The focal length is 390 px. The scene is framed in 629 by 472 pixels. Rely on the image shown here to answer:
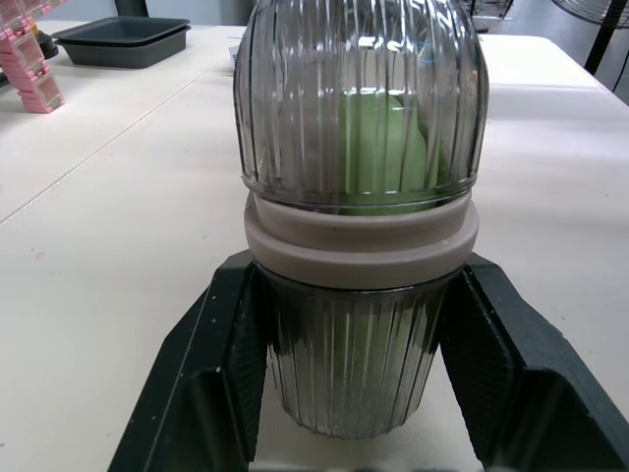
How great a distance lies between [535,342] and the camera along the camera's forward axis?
0.060m

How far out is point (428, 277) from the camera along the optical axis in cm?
6.6

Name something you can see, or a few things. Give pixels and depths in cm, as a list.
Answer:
- green soap [384,147]: 6.0 cm

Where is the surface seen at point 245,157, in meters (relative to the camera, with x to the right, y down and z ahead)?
(-0.013, -0.013, 0.069)

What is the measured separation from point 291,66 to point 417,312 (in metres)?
0.048

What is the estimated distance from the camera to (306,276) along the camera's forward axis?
66mm

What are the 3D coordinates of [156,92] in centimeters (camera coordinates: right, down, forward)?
(-14.6, -12.8, 35.0)

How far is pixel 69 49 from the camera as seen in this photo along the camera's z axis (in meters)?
0.402

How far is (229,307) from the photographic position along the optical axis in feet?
0.219

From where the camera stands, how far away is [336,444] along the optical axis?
9.1 cm

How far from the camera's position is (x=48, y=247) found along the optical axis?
0.166 metres

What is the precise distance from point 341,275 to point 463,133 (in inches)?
1.21

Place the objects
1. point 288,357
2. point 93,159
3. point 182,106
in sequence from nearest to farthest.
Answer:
point 288,357, point 93,159, point 182,106

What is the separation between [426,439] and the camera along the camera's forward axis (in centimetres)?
8.7

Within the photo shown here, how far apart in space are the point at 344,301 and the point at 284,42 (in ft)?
0.147

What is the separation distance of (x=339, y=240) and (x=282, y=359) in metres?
0.039

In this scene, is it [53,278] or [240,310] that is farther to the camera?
[53,278]

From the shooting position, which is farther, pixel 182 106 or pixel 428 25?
pixel 182 106
